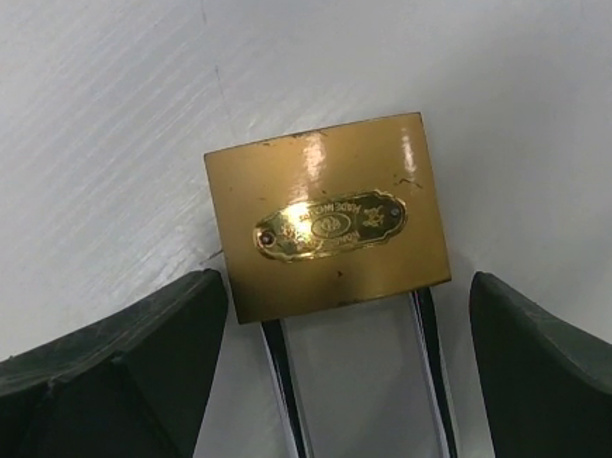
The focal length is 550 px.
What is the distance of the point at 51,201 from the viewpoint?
0.518 ft

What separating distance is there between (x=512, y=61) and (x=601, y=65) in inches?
1.01

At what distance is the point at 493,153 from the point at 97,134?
109mm

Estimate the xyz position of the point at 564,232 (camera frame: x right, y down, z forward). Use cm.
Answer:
(7.3, 0.1, 15.0)

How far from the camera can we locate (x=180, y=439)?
12.0 centimetres

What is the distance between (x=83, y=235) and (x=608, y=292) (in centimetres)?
14.9

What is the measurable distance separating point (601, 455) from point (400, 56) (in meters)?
0.12

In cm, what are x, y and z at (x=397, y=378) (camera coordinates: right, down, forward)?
(2.6, 4.2, 15.4)

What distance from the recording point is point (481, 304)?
128 mm

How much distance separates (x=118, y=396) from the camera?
0.09 meters

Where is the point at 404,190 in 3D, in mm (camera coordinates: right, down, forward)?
(25, -10, 137)

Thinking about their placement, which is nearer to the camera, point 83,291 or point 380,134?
point 380,134

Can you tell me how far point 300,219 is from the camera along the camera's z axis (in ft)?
0.45

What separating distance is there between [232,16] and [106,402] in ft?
0.35

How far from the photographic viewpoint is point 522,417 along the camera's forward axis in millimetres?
94

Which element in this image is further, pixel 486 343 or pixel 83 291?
pixel 83 291

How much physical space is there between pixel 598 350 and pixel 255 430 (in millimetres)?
102

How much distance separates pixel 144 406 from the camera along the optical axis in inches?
3.95

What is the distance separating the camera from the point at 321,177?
0.14m

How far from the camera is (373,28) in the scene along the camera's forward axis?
150 millimetres
